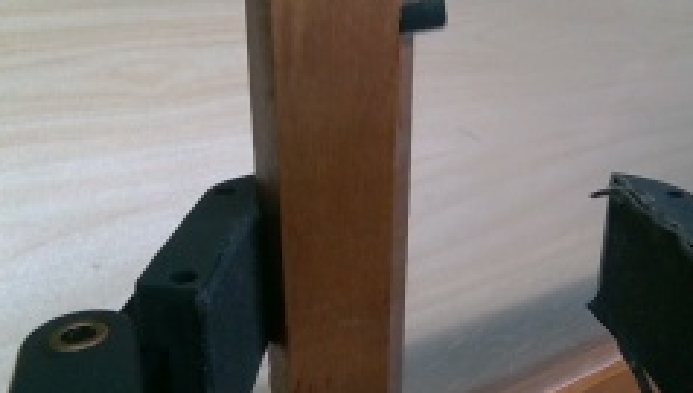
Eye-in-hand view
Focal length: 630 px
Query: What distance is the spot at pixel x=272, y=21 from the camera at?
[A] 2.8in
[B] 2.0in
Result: A
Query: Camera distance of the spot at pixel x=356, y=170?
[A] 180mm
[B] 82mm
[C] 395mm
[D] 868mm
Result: B
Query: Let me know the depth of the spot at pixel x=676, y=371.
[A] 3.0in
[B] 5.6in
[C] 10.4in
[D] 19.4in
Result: A
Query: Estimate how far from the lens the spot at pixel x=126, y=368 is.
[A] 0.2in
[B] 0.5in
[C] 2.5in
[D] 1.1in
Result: C
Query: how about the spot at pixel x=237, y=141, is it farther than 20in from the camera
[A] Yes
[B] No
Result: B
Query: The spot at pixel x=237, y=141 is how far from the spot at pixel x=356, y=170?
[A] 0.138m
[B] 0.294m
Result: A
